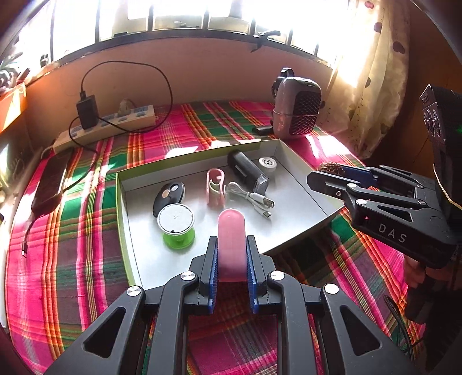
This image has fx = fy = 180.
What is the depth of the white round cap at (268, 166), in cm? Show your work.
Real size ≈ 2.8 cm
Edges: (260, 158), (274, 172)
Size in pixels = √((274 - 260)² + (172 - 158)²) = 20 px
Depth = focal length × real size / size in pixels = 180 × 2.8 / 20 = 25.2 cm
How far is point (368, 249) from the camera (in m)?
0.187
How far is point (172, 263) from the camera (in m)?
0.154
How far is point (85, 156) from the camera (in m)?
0.248
